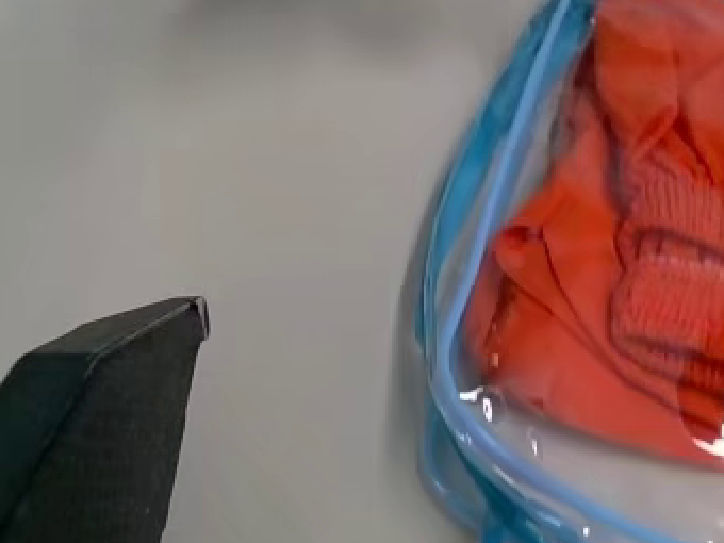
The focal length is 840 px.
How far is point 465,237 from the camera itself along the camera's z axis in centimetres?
24.4

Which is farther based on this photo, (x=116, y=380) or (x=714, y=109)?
(x=714, y=109)

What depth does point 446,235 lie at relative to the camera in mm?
244

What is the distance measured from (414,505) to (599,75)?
160 mm

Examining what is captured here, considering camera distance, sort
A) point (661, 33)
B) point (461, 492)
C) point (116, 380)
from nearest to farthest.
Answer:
1. point (116, 380)
2. point (461, 492)
3. point (661, 33)

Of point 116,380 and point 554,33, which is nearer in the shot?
point 116,380

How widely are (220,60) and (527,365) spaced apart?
18.4cm

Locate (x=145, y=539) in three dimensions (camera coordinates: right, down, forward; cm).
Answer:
(-2.1, 2.6, 8.5)

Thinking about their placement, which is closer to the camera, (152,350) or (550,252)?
(152,350)

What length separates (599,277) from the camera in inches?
9.22

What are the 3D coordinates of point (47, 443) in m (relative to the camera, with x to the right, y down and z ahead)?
(-0.024, 0.013, 0.068)

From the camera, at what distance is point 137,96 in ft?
1.047

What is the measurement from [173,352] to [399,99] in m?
0.243

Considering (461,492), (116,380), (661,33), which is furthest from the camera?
(661,33)

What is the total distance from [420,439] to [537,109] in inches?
4.73

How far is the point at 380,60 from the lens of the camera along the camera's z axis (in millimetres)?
339

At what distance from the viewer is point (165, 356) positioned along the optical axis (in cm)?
9.3

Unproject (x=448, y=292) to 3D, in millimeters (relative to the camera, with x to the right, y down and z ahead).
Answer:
(24, 6, 232)

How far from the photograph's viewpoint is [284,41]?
0.345 m

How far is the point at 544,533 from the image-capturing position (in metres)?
0.192

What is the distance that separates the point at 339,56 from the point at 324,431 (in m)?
0.165

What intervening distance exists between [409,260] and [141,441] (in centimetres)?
19.7

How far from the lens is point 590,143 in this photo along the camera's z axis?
0.266 m
